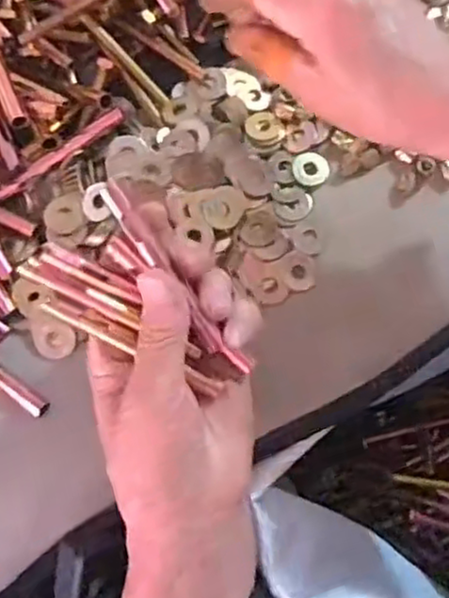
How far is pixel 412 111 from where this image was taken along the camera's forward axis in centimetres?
27.7

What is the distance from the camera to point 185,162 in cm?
38.4

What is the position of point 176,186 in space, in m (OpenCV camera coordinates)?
(-0.025, -0.064, 0.383)

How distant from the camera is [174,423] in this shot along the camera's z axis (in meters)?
0.29

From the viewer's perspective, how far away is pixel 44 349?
38.7 centimetres

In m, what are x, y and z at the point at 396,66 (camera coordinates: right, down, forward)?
(0.072, -0.098, 0.269)

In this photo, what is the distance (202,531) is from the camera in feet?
1.02

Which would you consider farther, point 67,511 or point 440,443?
point 440,443

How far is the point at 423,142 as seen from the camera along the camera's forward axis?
0.928 feet

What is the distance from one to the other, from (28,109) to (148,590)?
0.827 ft

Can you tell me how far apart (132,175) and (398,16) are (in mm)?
172

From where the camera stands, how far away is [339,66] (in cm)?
27.4

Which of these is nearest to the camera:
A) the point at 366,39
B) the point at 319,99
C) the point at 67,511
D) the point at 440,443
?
the point at 366,39

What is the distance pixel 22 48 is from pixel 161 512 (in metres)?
0.27

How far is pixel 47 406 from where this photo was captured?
1.251 ft

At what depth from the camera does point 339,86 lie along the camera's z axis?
28.1cm

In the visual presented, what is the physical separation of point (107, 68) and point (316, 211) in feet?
0.49

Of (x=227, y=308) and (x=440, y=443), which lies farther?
(x=440, y=443)

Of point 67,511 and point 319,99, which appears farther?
point 67,511

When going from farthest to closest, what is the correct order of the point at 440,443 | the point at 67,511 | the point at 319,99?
the point at 440,443, the point at 67,511, the point at 319,99

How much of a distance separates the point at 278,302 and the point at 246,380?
2.52 inches

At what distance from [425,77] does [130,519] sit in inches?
8.97

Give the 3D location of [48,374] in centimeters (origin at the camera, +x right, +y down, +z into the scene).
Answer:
(-9.1, 3.8, 38.5)
